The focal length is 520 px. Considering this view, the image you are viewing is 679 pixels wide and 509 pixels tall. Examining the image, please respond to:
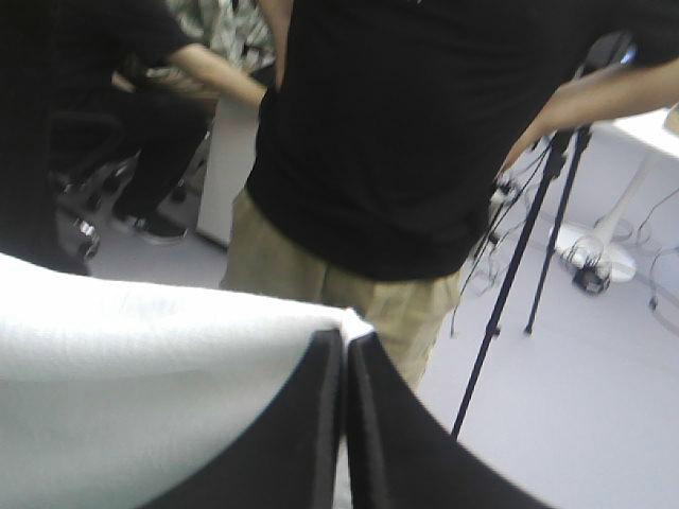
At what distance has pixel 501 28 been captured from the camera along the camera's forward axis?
0.543m

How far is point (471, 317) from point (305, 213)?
1514 millimetres

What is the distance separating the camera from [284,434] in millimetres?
77

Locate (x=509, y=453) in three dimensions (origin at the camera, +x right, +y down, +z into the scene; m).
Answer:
(0.513, 0.670, 1.584)

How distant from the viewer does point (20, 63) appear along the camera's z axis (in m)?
1.009

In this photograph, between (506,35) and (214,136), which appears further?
(214,136)

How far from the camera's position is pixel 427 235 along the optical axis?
0.694 meters

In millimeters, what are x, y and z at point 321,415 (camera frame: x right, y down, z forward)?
(-3, 29, 83)

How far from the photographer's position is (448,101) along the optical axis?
58.8cm

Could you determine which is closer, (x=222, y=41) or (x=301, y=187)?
(x=301, y=187)

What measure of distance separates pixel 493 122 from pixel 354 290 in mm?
299

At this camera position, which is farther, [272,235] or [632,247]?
[632,247]

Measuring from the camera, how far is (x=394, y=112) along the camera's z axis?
0.612 meters

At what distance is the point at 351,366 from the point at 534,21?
53.8 cm

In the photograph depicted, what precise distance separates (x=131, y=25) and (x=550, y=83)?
1.142 meters

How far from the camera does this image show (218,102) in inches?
66.27

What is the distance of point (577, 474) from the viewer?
1.590m
